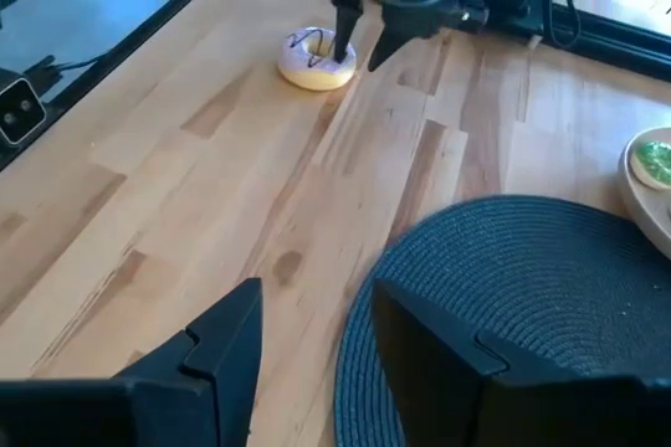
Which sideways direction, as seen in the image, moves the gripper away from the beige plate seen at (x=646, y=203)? left
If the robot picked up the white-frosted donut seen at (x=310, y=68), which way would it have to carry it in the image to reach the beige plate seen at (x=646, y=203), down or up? down
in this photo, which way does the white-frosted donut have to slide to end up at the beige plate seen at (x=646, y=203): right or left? right
